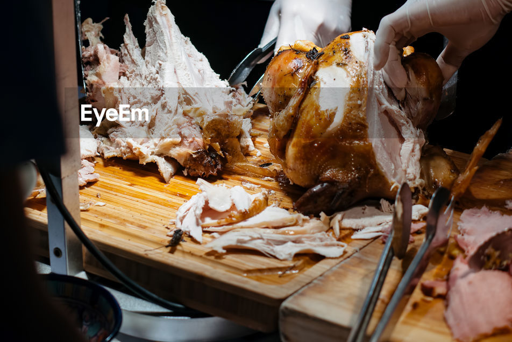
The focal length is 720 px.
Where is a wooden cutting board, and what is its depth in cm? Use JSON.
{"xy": [190, 259], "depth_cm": 94.1}
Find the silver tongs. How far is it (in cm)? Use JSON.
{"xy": [399, 250], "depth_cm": 90.1}
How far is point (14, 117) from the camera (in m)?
0.534
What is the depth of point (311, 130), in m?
1.070
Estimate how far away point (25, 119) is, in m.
0.537
